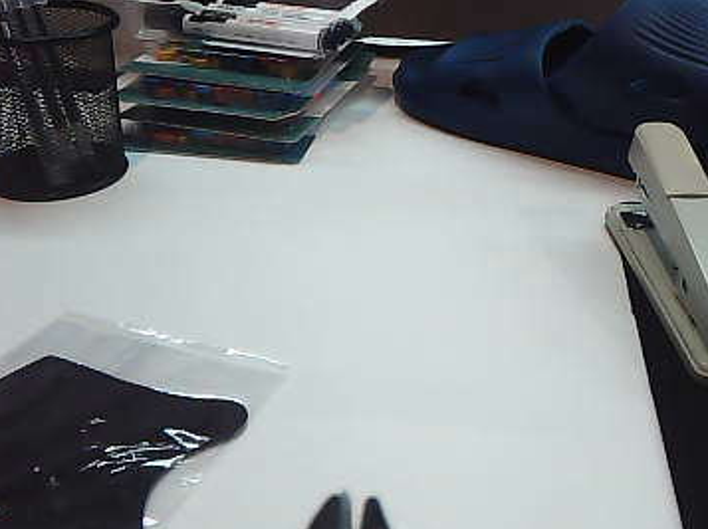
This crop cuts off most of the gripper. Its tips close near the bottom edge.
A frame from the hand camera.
Robot, how far are your fingertips from the mask at column 50, row 492?
(A) 27 cm (B) 88 cm (C) 49 cm (D) 15 cm
(A) 27 cm
What is the lateral distance, with direction, from the gripper tips to the stapler at column 693, row 254?
(A) left by 12 cm (B) right by 12 cm
(B) right by 12 cm
Give me the range from the camera to the stapler at column 693, row 254.
(A) 6 cm (B) 21 cm (C) 11 cm (D) 41 cm
(D) 41 cm
